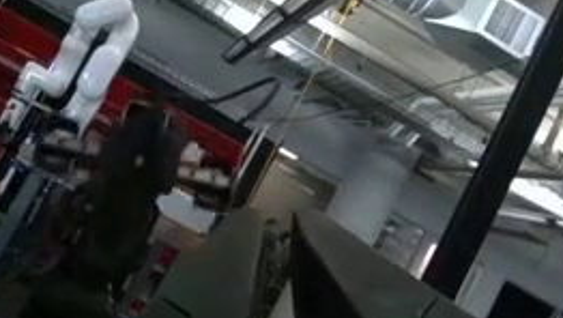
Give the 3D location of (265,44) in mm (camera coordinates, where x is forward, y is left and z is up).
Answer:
(4810, 121, 798)

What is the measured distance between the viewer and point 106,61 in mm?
2501

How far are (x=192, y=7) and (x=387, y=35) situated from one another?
1396 mm

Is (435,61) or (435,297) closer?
(435,297)

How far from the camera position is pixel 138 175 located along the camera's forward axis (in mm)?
603

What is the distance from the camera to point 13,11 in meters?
4.746

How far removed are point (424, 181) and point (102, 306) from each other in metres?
4.607

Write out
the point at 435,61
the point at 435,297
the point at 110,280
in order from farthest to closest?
the point at 435,61
the point at 110,280
the point at 435,297

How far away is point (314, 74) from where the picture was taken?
5.039 meters

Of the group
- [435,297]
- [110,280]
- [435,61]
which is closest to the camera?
[435,297]

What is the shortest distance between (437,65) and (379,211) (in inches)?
43.63

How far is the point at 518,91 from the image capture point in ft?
2.699

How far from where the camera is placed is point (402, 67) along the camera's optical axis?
5055 millimetres

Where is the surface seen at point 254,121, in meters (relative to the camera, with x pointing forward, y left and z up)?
(4.996, 0.203, 0.272)

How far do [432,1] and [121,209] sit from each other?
3.362m

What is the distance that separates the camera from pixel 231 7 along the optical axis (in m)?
4.847

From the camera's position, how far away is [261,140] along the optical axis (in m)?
4.908

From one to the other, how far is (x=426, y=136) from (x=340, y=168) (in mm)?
676

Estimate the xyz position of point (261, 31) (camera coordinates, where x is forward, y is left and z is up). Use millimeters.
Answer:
(4783, 150, 883)

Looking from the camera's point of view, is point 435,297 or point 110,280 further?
point 110,280

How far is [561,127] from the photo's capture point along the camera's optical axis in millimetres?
4847

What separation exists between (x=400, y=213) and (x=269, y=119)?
115.4 cm

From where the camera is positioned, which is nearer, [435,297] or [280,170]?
[435,297]
